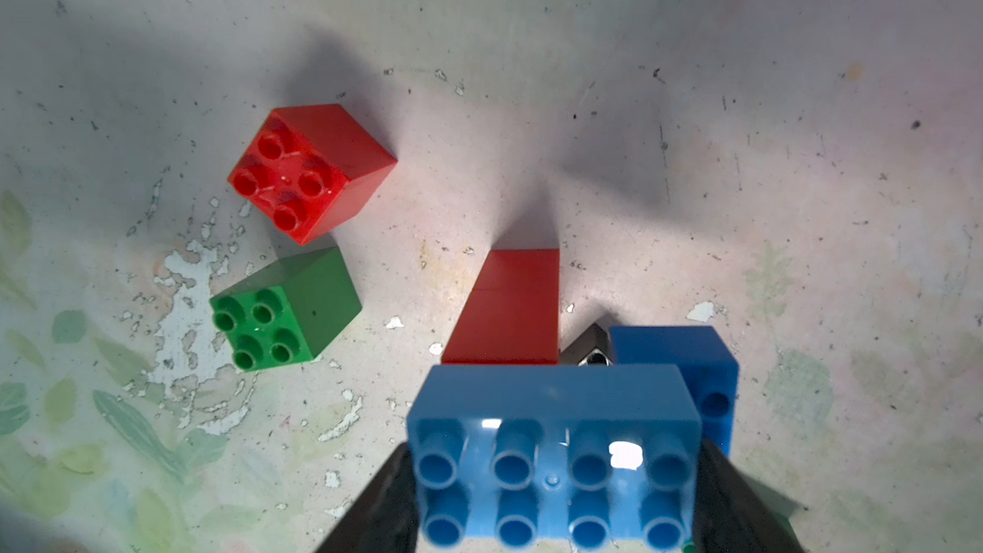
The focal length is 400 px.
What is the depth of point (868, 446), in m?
0.200
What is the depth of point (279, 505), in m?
0.238
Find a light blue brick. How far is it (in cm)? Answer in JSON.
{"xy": [514, 432], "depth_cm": 7.5}
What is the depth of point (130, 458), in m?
0.235
